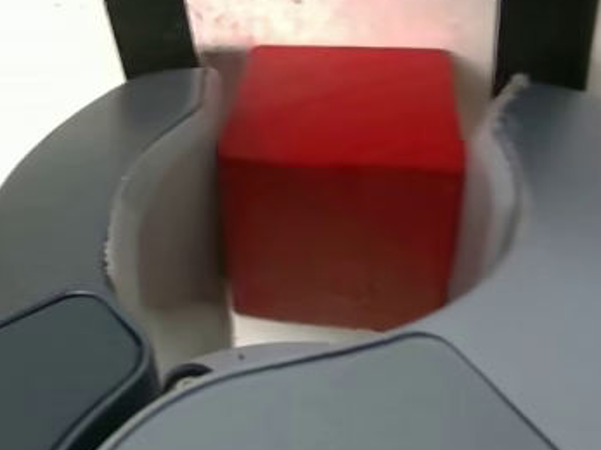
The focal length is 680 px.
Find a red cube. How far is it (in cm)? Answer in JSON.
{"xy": [340, 147], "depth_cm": 11.2}
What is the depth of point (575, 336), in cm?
6.2
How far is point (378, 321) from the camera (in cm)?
12.6
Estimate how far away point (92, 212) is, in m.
0.084
